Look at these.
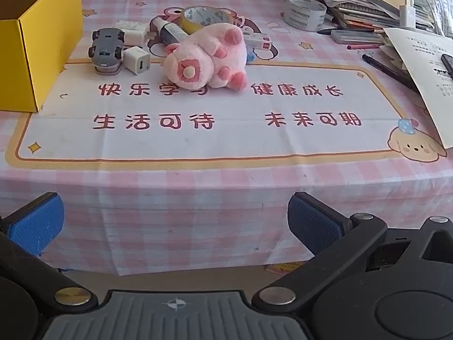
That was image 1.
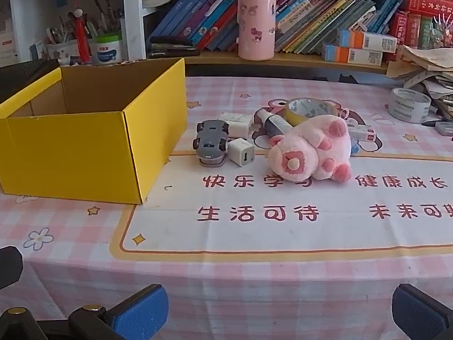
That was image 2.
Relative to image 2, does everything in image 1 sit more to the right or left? Left.
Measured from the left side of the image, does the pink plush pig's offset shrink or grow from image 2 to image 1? Shrink.
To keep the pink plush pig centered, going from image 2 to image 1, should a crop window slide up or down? Up.
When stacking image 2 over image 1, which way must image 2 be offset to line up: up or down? Up.
